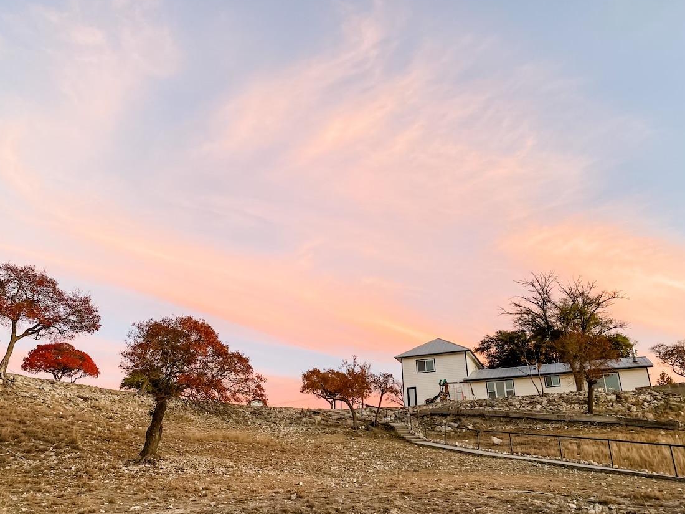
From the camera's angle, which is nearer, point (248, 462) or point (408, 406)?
point (248, 462)

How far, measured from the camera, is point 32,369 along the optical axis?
4888cm

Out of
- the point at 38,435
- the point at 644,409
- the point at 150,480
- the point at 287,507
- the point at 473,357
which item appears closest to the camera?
the point at 287,507

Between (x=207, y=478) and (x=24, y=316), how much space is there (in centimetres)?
2011

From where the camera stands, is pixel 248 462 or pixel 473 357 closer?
pixel 248 462

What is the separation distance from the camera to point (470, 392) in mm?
49028

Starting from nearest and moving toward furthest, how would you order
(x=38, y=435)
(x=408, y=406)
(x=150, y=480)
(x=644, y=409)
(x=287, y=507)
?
(x=287, y=507)
(x=150, y=480)
(x=38, y=435)
(x=644, y=409)
(x=408, y=406)

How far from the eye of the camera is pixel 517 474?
18.1m

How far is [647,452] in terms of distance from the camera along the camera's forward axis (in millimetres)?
21576

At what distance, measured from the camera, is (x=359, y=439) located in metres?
30.0

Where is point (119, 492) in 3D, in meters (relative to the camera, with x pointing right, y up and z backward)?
(-6.79, -7.18, -13.15)

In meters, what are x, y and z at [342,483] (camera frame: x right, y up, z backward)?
(-0.01, -8.16, -15.59)

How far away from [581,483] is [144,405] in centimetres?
2974

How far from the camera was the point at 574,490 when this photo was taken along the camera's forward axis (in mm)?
14056

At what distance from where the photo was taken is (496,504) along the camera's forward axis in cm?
1193

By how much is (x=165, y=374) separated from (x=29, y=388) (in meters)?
15.2

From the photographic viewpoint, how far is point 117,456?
728 inches

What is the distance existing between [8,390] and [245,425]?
16301 mm

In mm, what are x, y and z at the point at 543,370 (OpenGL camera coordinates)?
(22371, -12697, -48718)

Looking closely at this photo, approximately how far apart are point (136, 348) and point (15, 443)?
5.92 m

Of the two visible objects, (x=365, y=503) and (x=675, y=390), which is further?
(x=675, y=390)

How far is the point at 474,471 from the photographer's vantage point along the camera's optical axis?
1883 centimetres

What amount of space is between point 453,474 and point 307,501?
340 inches
